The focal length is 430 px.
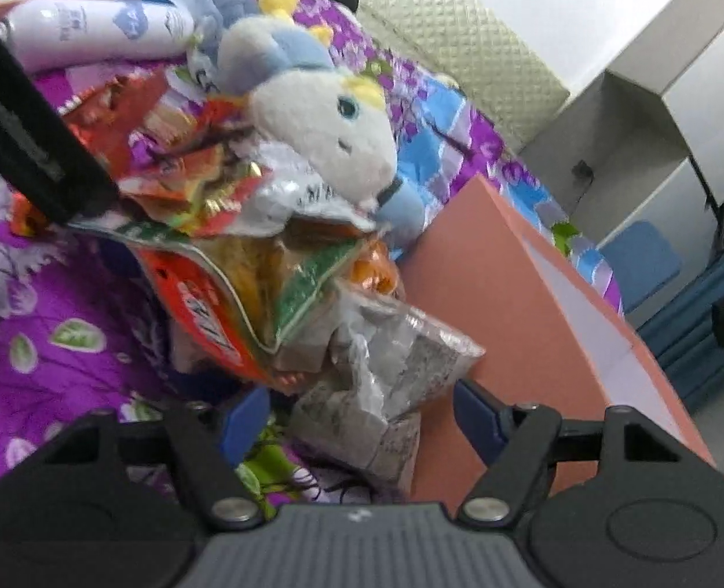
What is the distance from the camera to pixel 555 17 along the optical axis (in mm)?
1577

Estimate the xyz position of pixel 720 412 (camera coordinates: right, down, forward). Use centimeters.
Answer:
(186.6, 63.7, 159.5)

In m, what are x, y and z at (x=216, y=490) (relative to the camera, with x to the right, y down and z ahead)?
(-0.023, 0.032, 0.061)

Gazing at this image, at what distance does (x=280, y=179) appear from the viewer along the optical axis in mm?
231

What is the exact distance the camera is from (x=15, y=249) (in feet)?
0.470

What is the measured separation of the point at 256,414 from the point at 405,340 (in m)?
0.102

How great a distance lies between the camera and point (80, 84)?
24.1 cm

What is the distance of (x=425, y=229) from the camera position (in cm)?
36.0

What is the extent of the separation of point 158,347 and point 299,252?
0.077 metres

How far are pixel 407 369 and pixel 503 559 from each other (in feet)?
0.489

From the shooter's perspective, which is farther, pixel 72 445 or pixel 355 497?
pixel 355 497

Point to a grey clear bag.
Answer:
[384, 383]

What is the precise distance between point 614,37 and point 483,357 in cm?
227.4

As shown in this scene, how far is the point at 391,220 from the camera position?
0.337 m

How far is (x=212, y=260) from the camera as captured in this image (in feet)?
0.543

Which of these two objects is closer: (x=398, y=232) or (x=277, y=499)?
(x=277, y=499)

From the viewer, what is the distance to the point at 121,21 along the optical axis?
25.9cm

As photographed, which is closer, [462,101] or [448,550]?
[448,550]
